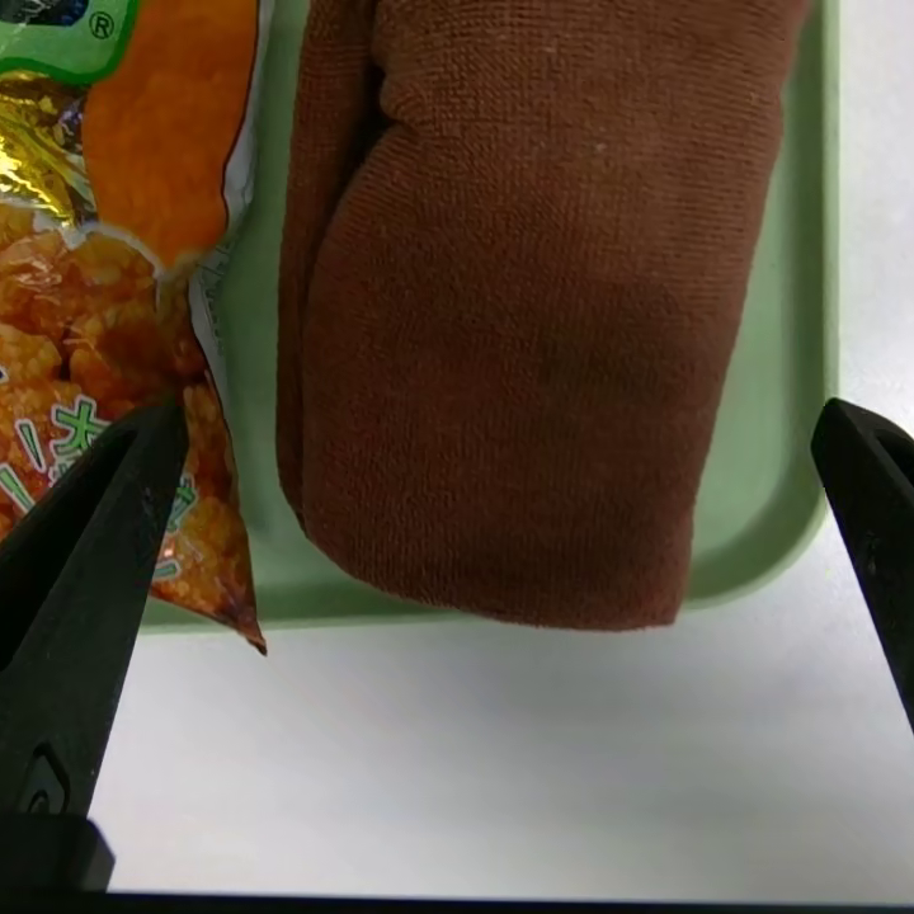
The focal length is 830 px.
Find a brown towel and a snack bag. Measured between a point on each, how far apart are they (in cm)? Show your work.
Brown towel: at (535, 150), depth ≈ 12.2 cm
Snack bag: at (66, 103), depth ≈ 14.1 cm
Difference across the image ≈ 7.9 cm
Depth difference = 14.1 - 12.2 = 1.9 cm
Total distance = √(difference across the image² + depth difference²) = √(7.9² + 1.9²) = 8.1 cm
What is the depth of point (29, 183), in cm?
14.0
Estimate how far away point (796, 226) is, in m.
0.177
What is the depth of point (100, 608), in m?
0.089
